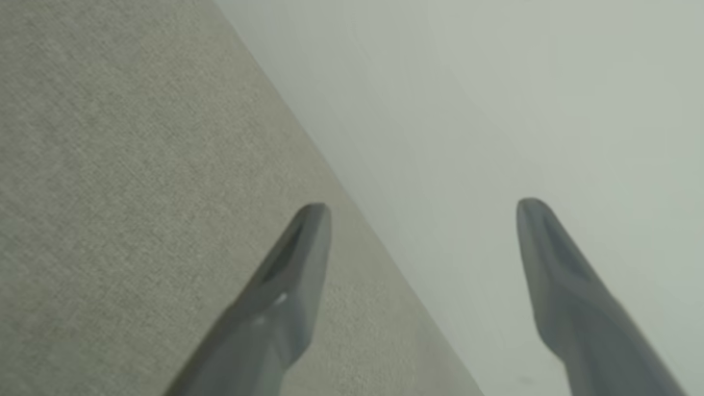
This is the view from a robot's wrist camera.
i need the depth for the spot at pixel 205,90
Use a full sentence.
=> The spot at pixel 205,90 lies at roughly 32.0 centimeters from the camera.
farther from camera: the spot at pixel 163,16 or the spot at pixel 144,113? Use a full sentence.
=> Out of the spot at pixel 163,16 and the spot at pixel 144,113, the one further from the camera is the spot at pixel 163,16.
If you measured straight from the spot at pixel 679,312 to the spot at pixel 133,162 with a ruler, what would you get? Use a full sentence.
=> The spot at pixel 133,162 lies at a distance from the spot at pixel 679,312 of about 93.0 centimeters.
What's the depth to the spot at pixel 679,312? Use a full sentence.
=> The depth at the spot at pixel 679,312 is 79.7 centimeters.
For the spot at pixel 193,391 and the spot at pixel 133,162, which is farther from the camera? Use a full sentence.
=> In terms of distance to the camera, between the spot at pixel 193,391 and the spot at pixel 133,162 the larger belongs to the spot at pixel 133,162.
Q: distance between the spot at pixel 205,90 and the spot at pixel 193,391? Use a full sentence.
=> The segment joining the spot at pixel 205,90 and the spot at pixel 193,391 has a length of 27.6 centimeters.
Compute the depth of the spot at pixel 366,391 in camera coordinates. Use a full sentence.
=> The spot at pixel 366,391 sits 35.3 centimeters from the camera.
